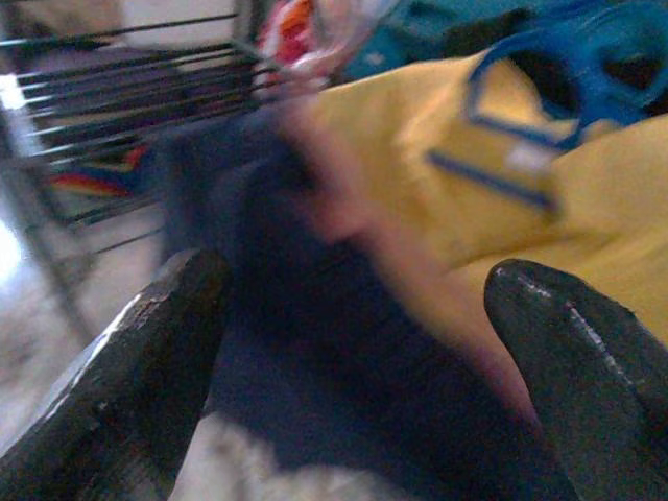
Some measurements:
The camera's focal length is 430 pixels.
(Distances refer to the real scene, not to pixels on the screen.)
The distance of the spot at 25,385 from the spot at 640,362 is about 1077 mm.
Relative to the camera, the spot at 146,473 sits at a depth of 64 mm.
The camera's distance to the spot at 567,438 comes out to 74 mm.
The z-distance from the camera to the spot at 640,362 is 61 mm.
